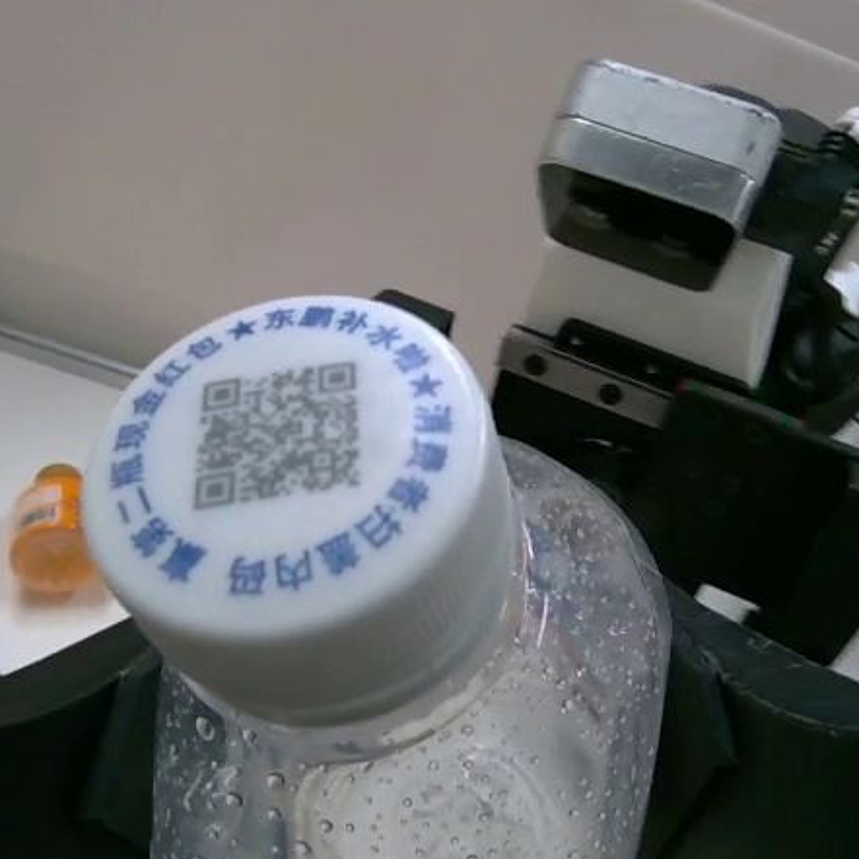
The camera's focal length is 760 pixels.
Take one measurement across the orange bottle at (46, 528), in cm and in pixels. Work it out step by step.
Physical size ~ 9.9 cm
Opposite edges: (38, 476), (58, 598)
Size in pixels = sqrt((58 - 38)**2 + (598 - 476)**2) = 124 px
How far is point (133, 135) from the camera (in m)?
0.67
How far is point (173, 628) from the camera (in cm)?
6.2
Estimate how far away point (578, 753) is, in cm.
8.5
